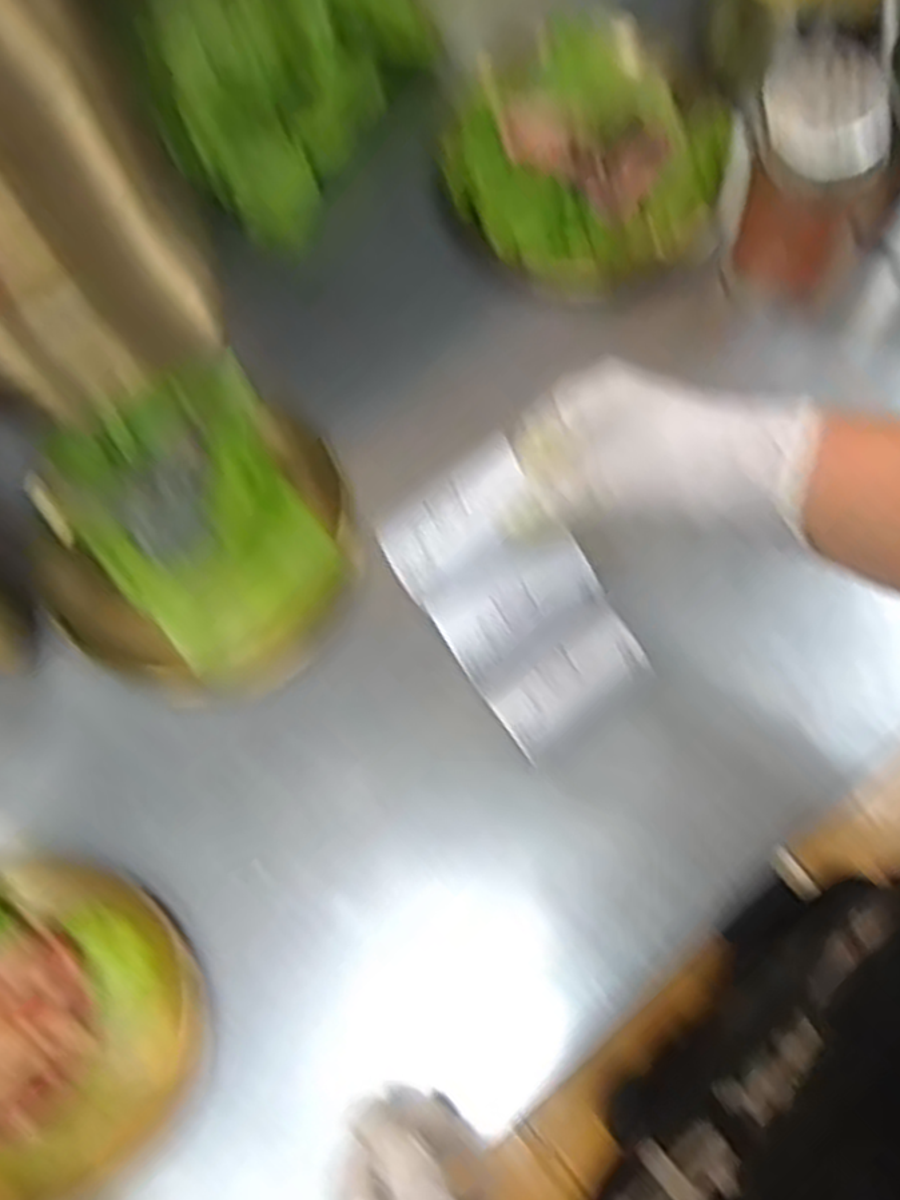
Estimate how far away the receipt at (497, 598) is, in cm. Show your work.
Endpoints: (434, 483), (594, 713)
Actual size ≈ 13.6 cm
Size in the image = sqrt((594 - 434)^2 + (713 - 483)^2) = 280 px
Focal length ≈ 1050 px
Distance = focal length * actual size / size in the image = 1050 * 13.6 / 280 = 51.0 cm
